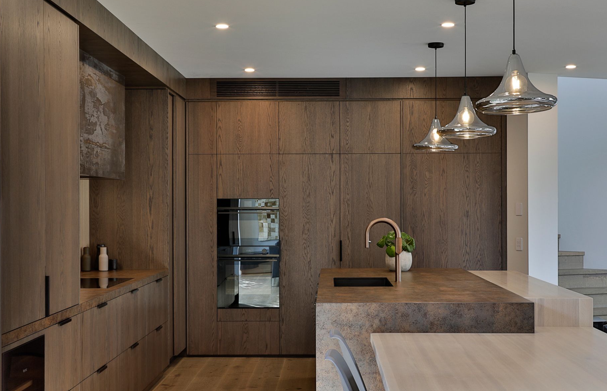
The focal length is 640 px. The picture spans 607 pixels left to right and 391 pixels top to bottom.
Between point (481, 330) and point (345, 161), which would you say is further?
point (345, 161)

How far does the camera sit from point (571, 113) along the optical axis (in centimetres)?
770

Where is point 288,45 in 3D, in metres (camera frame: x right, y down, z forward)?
(-0.11, -1.11, 4.79)

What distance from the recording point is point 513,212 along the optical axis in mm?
5845

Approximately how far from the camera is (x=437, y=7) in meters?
3.79

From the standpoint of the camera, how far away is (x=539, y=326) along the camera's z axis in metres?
3.48

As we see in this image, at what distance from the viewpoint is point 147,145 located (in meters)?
5.52

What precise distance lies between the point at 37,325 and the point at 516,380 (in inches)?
82.0

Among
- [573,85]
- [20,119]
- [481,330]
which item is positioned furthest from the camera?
[573,85]

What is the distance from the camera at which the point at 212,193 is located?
609 cm

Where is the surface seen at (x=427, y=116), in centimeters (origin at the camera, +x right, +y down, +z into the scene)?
(117, -75, 601)

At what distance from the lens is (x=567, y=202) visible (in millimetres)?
7685

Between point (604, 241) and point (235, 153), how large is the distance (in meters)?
4.35

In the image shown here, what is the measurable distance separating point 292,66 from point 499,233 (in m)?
2.45

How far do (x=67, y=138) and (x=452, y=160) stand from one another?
3.76 metres

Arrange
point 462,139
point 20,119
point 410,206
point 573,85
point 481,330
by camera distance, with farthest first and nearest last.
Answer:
point 573,85 > point 410,206 > point 462,139 > point 481,330 > point 20,119

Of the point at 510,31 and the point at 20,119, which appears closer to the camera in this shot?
the point at 20,119

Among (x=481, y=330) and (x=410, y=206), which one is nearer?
(x=481, y=330)

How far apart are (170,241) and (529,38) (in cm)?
331

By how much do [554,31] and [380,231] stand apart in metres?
2.42

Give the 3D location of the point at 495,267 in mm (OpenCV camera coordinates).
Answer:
(1787, 675, 5941)

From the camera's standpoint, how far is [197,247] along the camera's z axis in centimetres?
611

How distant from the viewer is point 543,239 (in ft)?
18.8
